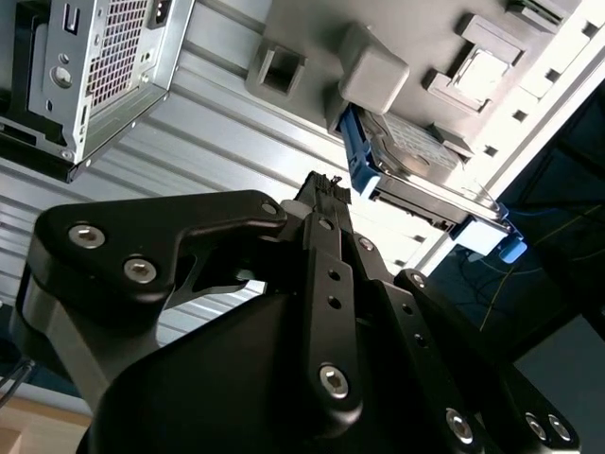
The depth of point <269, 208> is 11.4 cm.
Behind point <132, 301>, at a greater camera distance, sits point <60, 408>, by 82.7 cm.
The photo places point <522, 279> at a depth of 147.9 cm.
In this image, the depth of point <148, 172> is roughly 38.3 cm.
